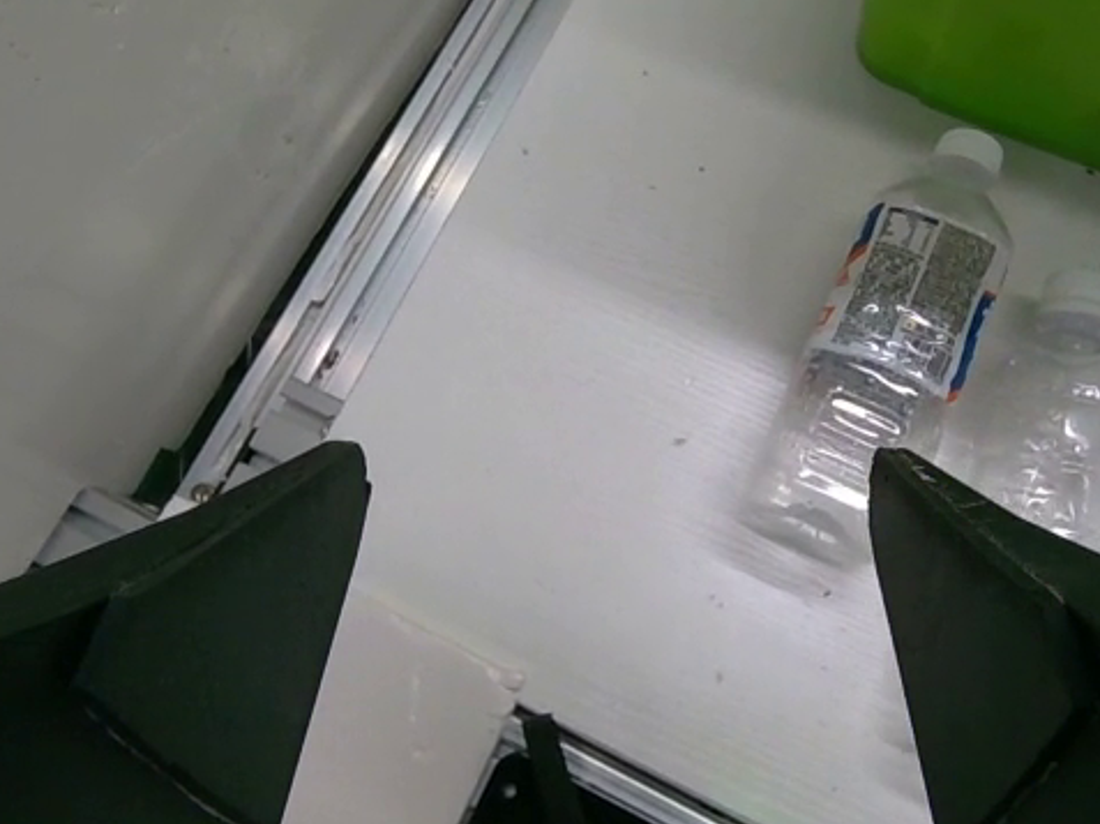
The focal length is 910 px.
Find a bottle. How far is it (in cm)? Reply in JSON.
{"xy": [888, 349], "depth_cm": 35.6}
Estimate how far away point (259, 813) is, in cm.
11.2
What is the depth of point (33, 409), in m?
0.38
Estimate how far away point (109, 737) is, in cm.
8.2
